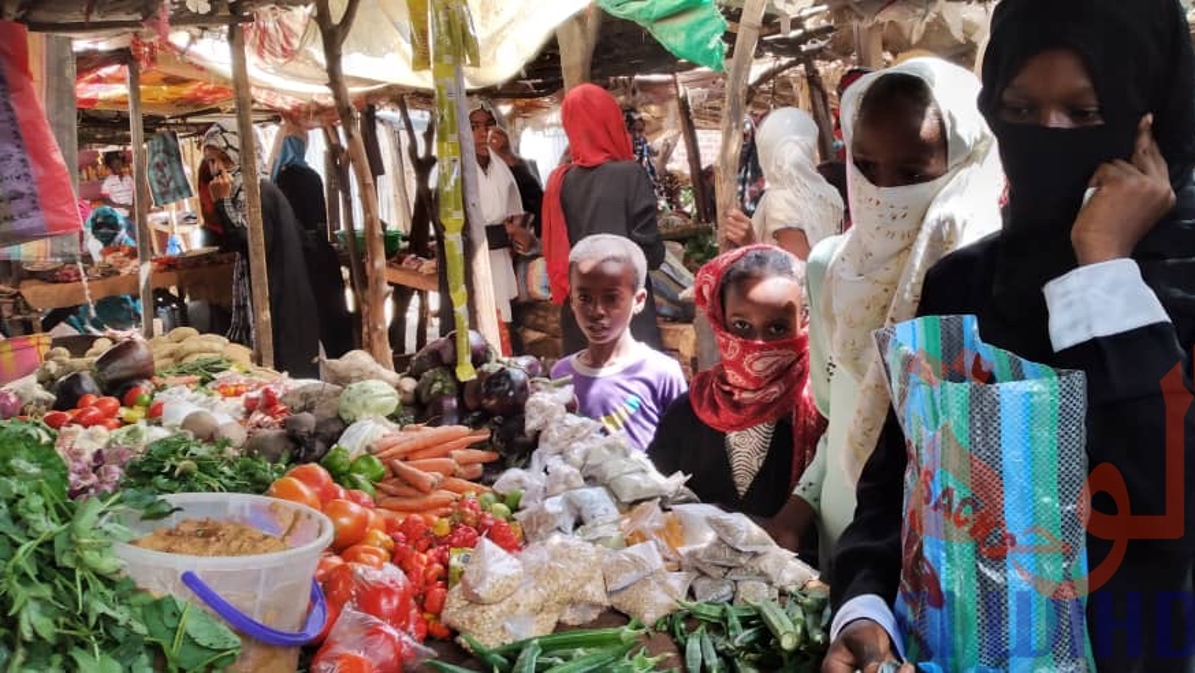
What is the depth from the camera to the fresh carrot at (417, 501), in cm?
300.6
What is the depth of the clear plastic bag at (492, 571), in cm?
230.7
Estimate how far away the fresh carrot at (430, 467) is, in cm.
318.2
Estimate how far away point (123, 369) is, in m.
4.434
